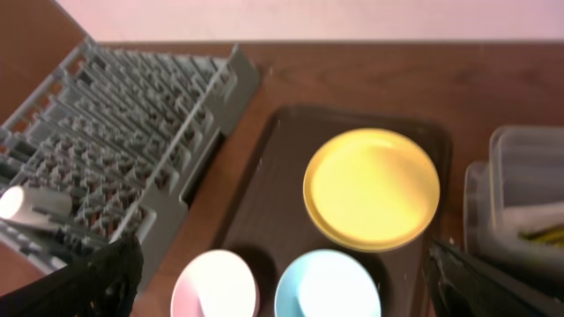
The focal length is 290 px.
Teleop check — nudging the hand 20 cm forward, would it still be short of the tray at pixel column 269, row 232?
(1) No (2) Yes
(2)
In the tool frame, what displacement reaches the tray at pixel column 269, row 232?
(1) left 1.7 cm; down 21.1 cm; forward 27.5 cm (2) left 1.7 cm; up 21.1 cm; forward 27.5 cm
(1)
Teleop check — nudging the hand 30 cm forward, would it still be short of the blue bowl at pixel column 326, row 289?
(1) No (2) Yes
(1)
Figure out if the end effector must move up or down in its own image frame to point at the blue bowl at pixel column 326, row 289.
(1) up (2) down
(2)
